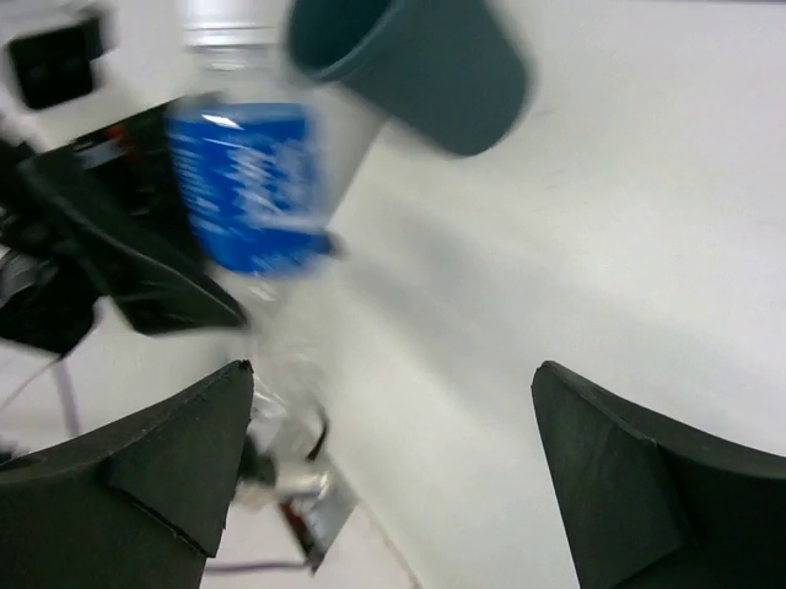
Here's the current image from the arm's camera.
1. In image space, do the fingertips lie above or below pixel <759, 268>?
Below.
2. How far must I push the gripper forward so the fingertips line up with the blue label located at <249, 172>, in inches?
3.6 in.
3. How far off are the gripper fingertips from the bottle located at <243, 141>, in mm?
117 mm.
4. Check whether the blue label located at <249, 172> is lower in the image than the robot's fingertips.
No.
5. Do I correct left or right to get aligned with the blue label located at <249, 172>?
Left!
